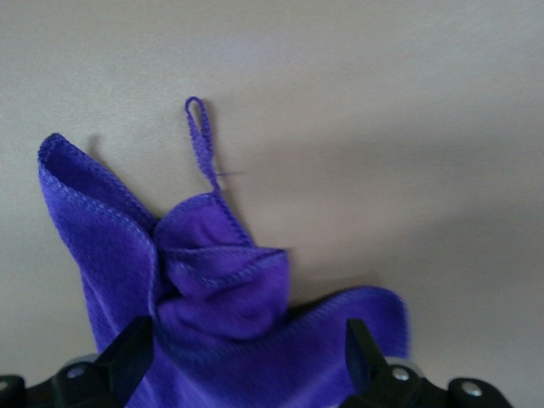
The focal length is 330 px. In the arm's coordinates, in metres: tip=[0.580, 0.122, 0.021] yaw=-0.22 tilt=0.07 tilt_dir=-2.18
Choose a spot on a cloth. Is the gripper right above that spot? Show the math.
Cloth: pixel (233, 348)
Going straight down, the gripper lands at: (253, 320)
Error right in the image ~ -0.009 m
Error up in the image ~ -0.009 m
Image right, in the arm's axes = (cos(yaw), sin(yaw)) = (cos(-0.22), sin(-0.22)) = (0.976, -0.218)
Image up, in the arm's axes = (-sin(yaw), cos(yaw)) = (0.218, 0.976)
Move = error right * image right + error up * image up = -0.009 * (0.976, -0.218) + (-0.009) * (0.218, 0.976) = (-0.011, -0.007) m
Goal = tip + move = (0.580, 0.122) + (-0.011, -0.007) = (0.569, 0.115) m
Length of the move = sqrt((-0.011)**2 + (-0.007)**2) = 0.013 m
Lined up (within 0.02 m)? 0.013 < 0.02, so yes
